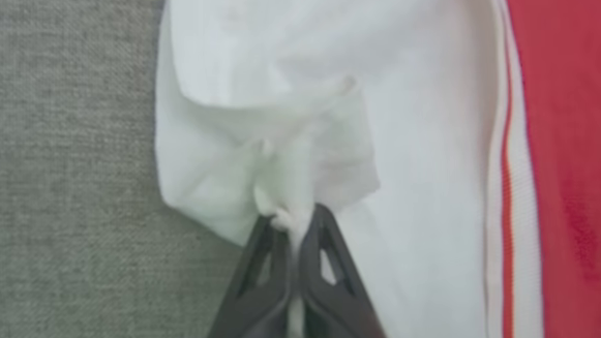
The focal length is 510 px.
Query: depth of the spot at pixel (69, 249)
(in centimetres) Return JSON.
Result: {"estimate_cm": 10.4}
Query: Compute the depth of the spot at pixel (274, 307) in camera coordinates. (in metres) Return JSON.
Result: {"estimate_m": 0.076}
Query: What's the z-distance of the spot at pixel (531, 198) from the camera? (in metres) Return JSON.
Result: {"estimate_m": 0.140}
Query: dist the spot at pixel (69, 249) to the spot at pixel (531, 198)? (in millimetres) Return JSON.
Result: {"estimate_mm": 117}
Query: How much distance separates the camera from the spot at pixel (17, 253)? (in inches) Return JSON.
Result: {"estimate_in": 4.0}
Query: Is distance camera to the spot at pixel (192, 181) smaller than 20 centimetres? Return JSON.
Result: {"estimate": true}
